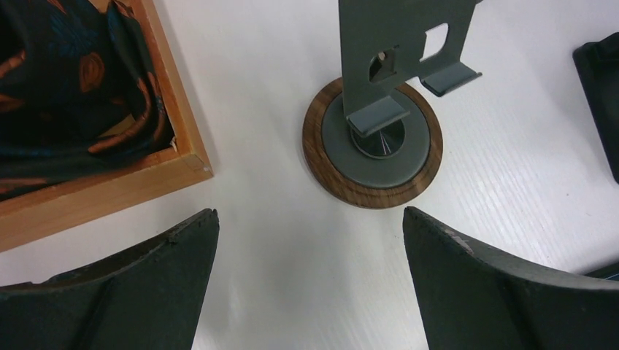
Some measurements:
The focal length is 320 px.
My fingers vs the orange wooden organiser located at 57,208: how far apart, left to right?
11.6 centimeters to the left
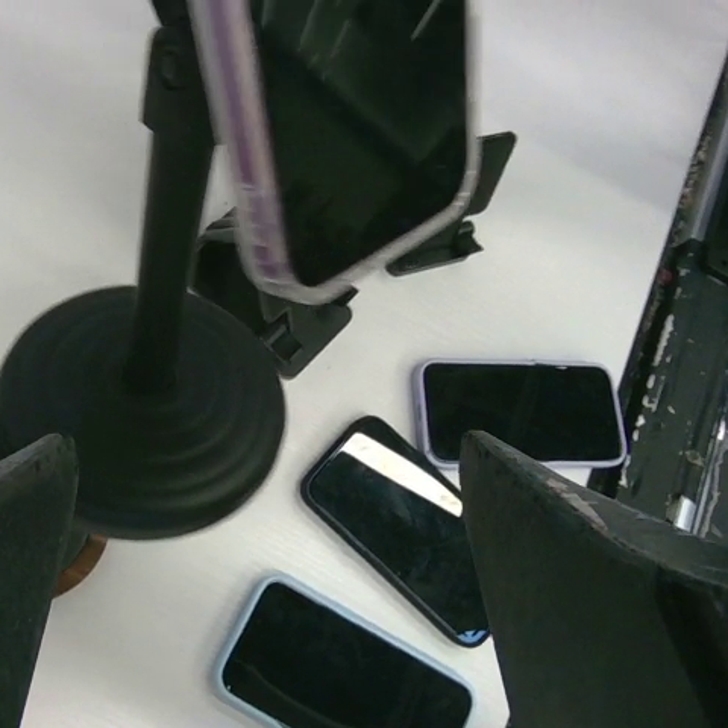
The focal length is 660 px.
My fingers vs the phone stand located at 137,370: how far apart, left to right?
4.5 centimeters to the left
